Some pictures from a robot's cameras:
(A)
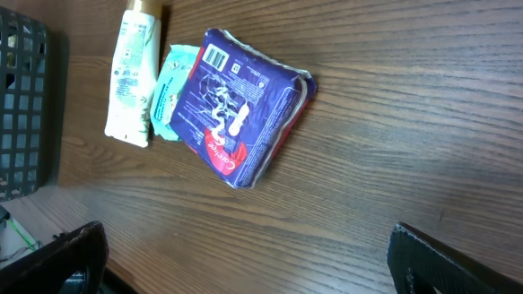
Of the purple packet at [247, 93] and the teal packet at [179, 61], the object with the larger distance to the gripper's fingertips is the teal packet.
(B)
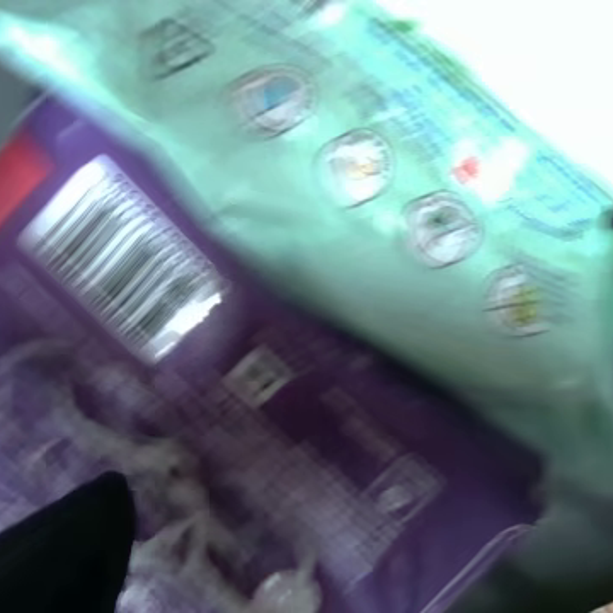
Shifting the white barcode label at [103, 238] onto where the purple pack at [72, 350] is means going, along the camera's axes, 0.8 centimeters left, 2.2 centimeters down and 0.3 centimeters forward.
